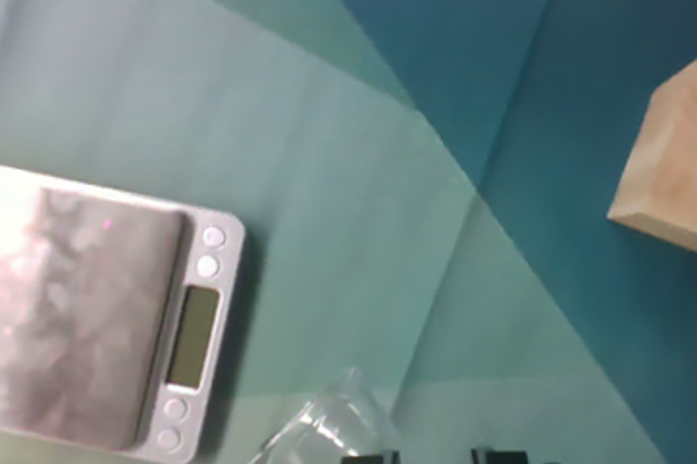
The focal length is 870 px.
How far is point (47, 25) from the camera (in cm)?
36.9
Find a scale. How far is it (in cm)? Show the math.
Position in the image: (77, 278)
Edge pixels: (40, 438), (92, 188)
Apparent span = √((92 - 40)² + (438 - 188)²) = 255 px
Physical span ≈ 10.2 cm
Depth = focal length × physical span / apparent span = 870 × 10.2 / 255 = 34.8 cm
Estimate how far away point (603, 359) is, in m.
0.367
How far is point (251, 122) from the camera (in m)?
0.369
